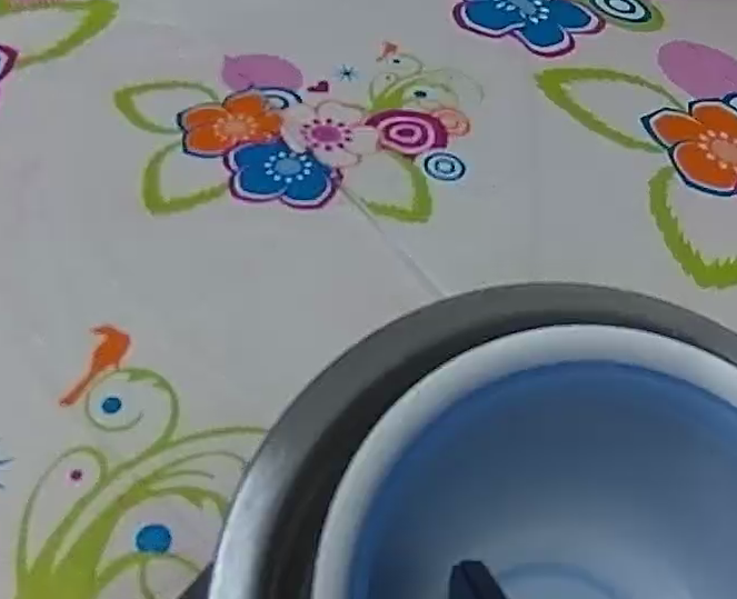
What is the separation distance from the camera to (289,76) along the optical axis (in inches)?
12.97

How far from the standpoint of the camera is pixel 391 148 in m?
0.307

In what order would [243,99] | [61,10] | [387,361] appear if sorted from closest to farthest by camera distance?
[387,361] < [243,99] < [61,10]

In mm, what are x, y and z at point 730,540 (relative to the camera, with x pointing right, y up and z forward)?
(74, -48, 151)

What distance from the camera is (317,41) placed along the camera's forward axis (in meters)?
0.351

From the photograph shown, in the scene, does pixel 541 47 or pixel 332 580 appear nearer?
pixel 332 580

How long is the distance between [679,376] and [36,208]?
21.2 cm

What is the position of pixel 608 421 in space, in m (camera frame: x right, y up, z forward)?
(0.046, -0.023, 0.153)

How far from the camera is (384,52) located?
351 millimetres

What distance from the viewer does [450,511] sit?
0.147 metres

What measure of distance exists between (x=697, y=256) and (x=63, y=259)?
22.4 cm

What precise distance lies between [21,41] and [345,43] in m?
0.142

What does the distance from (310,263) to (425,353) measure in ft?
0.412

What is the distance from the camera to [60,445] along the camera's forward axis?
210mm

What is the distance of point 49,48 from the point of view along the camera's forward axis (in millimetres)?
328

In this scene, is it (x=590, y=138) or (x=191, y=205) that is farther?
(x=590, y=138)

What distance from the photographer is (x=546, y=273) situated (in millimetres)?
275

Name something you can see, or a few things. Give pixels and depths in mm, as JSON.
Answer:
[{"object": "metal bowl", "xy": [282, 486], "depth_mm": 125}]
